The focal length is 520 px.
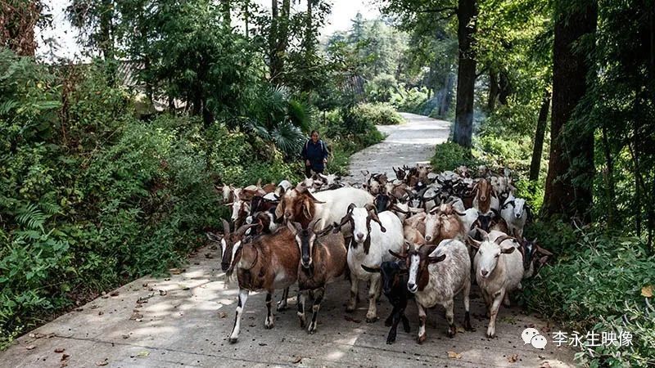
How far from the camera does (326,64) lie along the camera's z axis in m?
18.5

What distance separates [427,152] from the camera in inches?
918

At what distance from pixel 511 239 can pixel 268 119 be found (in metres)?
10.5

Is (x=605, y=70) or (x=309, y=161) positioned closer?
(x=605, y=70)

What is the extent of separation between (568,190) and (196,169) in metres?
6.50

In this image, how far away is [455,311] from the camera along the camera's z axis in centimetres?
623

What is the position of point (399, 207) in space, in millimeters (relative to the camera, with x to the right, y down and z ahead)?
(1026, 331, 7371)

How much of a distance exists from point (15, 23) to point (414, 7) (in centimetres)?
1652

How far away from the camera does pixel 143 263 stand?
25.0ft

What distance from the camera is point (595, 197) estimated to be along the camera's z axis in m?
7.87

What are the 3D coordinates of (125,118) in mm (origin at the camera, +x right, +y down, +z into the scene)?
(-3569, -1151, 9203)

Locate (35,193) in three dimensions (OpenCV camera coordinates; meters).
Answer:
(-3.89, 0.13, 6.93)

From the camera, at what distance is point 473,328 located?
5.68 meters

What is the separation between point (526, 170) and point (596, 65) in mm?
13964

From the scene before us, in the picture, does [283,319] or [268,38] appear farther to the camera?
[268,38]

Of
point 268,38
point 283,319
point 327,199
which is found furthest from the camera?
point 268,38

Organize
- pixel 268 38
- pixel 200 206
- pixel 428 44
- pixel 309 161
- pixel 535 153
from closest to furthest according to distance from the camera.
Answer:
pixel 200 206
pixel 309 161
pixel 535 153
pixel 268 38
pixel 428 44

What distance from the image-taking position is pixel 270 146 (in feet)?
47.5

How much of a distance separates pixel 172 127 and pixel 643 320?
9.66 m

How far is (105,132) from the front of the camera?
8.57 m

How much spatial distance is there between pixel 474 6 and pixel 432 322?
56.4 feet

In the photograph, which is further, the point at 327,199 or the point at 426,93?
the point at 426,93

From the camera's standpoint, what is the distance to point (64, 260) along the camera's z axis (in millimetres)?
6453
